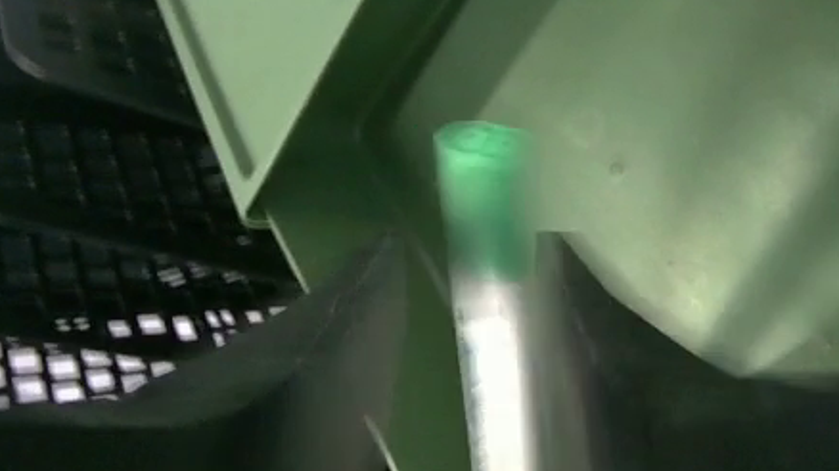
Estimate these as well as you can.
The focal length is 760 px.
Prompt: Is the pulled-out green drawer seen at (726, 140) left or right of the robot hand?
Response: right

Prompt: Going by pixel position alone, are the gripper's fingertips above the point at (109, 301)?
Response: yes

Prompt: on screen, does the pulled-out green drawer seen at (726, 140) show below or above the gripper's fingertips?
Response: above

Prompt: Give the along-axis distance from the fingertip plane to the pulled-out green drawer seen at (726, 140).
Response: 59 mm

